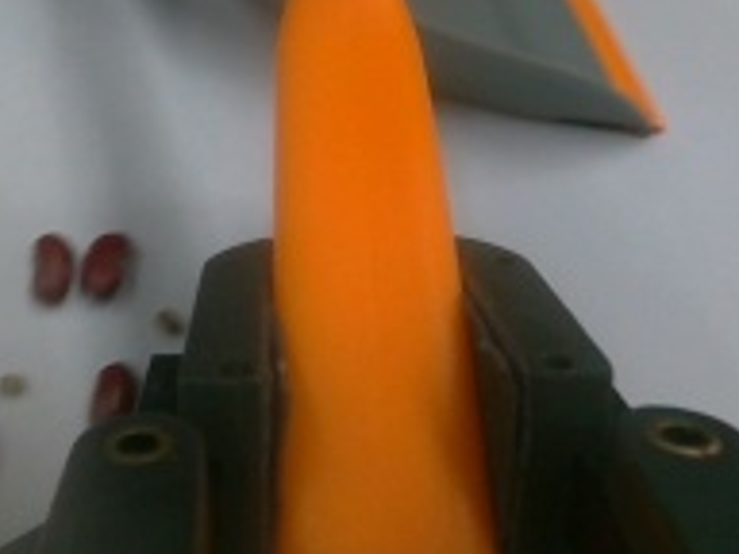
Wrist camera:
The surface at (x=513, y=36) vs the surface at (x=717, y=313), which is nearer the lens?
The surface at (x=717, y=313).
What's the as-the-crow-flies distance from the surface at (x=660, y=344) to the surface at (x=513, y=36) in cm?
About 10.7 cm.
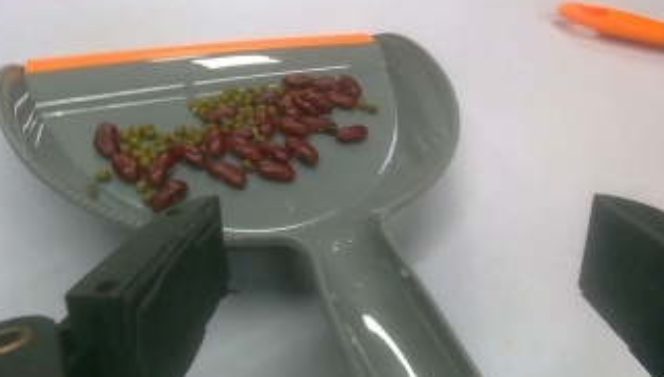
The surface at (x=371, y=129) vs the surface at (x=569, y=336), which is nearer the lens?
The surface at (x=569, y=336).
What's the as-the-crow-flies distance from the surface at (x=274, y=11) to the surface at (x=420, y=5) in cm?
About 10.5 cm.
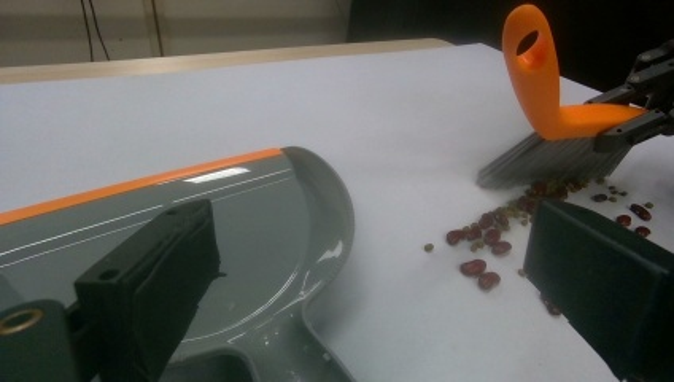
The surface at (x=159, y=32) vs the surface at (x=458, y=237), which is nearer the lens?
The surface at (x=458, y=237).
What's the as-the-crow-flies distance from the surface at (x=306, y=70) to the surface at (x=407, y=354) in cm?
About 34.6 cm.
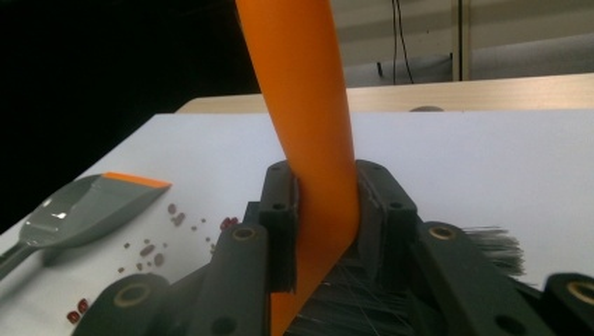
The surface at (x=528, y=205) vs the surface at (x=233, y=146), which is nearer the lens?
The surface at (x=528, y=205).
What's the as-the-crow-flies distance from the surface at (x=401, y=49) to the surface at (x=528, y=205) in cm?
About 130.3 cm.
